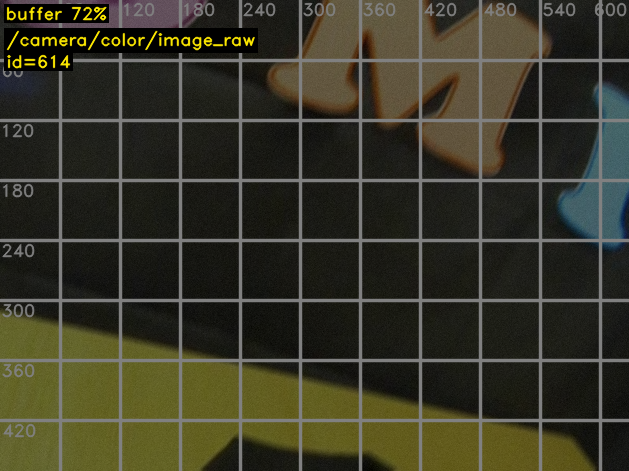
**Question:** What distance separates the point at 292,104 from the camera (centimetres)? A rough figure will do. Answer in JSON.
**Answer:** {"estimate_cm": 57}

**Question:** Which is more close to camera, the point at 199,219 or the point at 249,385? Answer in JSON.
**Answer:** {"estimate": "point at 249,385"}

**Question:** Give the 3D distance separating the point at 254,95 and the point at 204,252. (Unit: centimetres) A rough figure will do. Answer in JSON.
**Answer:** {"estimate_cm": 23}

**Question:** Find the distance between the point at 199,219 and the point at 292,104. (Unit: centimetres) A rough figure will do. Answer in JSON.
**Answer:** {"estimate_cm": 19}

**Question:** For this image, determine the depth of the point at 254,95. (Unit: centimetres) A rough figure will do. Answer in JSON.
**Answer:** {"estimate_cm": 56}

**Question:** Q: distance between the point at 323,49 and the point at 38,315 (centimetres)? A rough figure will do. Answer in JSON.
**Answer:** {"estimate_cm": 52}

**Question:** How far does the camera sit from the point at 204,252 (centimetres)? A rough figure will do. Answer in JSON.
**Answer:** {"estimate_cm": 61}

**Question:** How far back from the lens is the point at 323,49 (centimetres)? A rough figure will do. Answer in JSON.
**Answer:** {"estimate_cm": 56}

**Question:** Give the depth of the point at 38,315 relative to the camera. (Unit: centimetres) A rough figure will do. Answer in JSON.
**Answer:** {"estimate_cm": 57}

